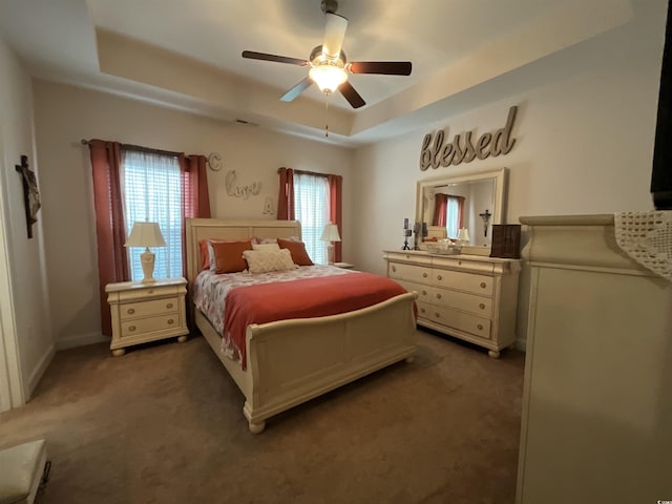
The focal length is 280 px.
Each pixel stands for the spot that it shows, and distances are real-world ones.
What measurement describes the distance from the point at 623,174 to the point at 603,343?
2.39 m

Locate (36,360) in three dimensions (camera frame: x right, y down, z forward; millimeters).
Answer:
(-2450, 888, 2271)

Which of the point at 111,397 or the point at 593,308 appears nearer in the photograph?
the point at 593,308

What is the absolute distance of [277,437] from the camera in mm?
1698

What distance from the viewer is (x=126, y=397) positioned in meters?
2.06

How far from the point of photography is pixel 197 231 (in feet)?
11.0

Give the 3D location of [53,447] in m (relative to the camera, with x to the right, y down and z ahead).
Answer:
(-1.63, 1.13, 1.60)

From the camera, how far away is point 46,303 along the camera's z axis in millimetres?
2658

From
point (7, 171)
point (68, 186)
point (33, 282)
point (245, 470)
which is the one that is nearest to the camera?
point (245, 470)

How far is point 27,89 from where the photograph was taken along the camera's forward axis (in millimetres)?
2475

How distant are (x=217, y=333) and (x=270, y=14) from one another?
103 inches

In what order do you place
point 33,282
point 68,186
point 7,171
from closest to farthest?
point 7,171 < point 33,282 < point 68,186

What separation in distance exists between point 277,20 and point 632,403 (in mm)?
2950

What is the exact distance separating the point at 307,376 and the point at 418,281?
1.95 metres

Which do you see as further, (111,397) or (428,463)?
(111,397)

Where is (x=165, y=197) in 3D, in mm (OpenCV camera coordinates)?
(-1984, -629, 3230)

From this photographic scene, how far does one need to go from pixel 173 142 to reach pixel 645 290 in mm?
3968

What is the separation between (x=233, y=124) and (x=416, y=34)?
2419 millimetres

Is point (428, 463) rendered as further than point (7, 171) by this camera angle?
No

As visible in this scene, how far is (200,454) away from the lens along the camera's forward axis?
157 centimetres

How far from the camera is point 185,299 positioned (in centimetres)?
315

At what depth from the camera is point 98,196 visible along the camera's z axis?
9.25ft

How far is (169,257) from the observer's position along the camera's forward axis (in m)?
3.30
